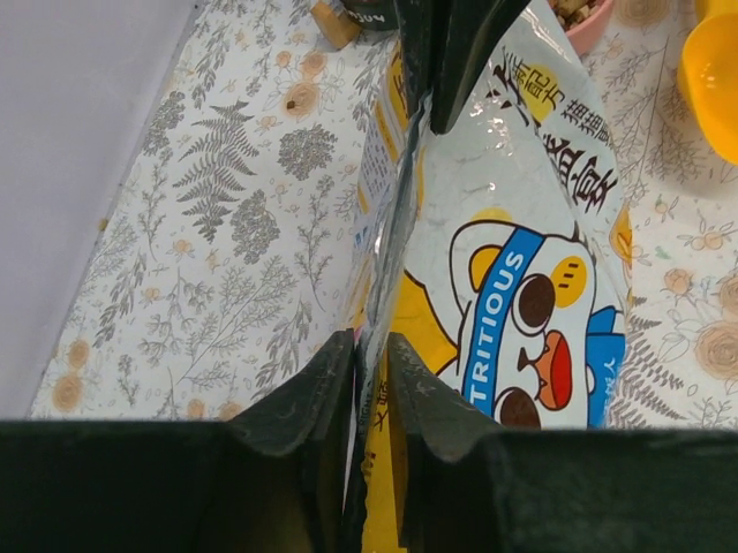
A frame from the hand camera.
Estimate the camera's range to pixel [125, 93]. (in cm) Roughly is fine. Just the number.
56
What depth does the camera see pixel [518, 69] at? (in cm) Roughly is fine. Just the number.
20
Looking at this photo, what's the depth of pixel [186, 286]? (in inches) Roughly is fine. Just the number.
20
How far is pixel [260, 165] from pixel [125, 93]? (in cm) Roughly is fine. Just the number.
20
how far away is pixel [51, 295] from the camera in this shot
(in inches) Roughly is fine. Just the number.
21
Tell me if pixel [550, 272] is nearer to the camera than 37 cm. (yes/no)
yes
